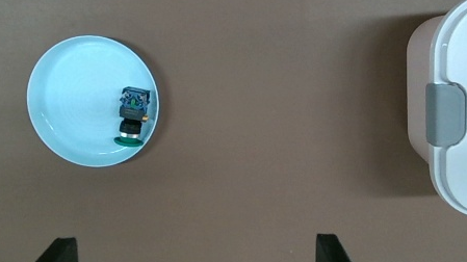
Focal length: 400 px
Is the light blue plate @ [79, 78] narrow enough for the jaws at an opening of 10 inches?
A. Yes
B. No
A.
Which way, right or left, should the light blue plate @ [79, 78] be shifted to be centred horizontally in the image?
A. right
B. left
A.
